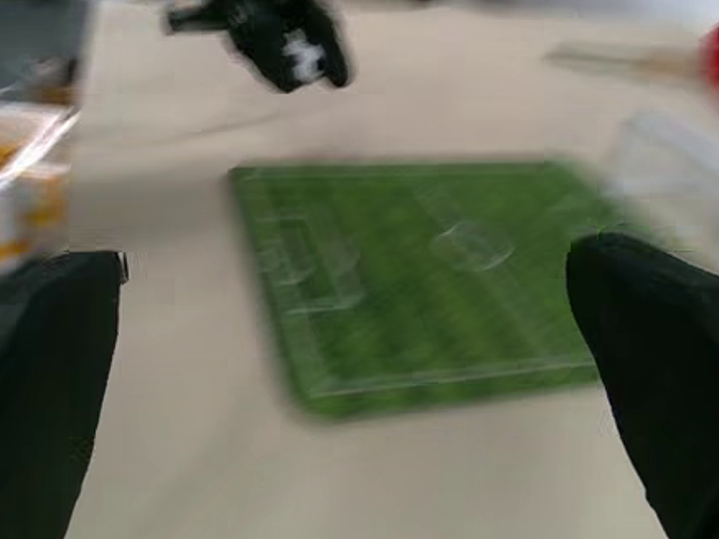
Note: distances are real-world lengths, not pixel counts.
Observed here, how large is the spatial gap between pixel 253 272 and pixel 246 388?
0.073 m

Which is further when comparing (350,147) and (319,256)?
(350,147)

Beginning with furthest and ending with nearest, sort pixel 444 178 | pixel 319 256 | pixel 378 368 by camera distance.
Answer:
pixel 444 178 → pixel 319 256 → pixel 378 368

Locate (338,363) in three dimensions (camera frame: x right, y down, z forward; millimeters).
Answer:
(-9, 37, 260)

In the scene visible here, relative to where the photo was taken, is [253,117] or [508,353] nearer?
[508,353]

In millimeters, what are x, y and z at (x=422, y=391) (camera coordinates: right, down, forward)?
(24, 46, 253)

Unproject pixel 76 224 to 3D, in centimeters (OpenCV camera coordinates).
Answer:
(-14.3, -2.3, 31.9)

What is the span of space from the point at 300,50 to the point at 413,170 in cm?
10.3

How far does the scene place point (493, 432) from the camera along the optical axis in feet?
0.793

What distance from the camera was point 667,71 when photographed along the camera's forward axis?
681 mm

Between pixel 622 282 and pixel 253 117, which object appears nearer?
pixel 622 282

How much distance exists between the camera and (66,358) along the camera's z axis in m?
0.076

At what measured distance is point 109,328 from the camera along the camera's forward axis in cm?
9.3

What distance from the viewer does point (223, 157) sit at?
397 millimetres

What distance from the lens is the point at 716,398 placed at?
0.230 feet

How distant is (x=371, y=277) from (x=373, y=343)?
0.047 meters

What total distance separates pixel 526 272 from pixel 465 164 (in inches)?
4.77

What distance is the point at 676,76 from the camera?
0.669 metres

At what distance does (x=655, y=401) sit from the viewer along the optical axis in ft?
0.267

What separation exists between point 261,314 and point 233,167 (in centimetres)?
14.0

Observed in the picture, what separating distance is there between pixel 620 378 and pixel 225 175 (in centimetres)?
31.7

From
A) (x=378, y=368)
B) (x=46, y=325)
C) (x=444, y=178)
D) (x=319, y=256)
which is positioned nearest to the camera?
(x=46, y=325)

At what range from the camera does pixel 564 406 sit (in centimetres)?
25.6
